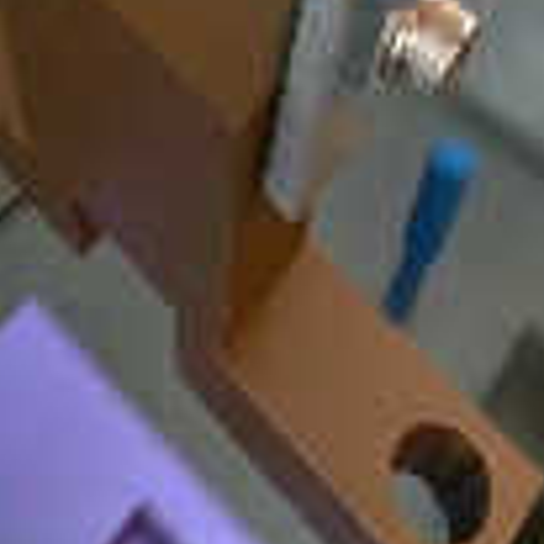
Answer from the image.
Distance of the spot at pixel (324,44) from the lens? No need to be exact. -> 121mm.
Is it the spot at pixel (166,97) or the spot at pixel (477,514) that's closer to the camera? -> The spot at pixel (166,97).
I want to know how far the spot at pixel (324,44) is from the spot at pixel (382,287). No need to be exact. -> 431mm.
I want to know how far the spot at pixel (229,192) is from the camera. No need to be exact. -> 144mm.
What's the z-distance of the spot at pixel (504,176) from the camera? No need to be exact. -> 621mm.
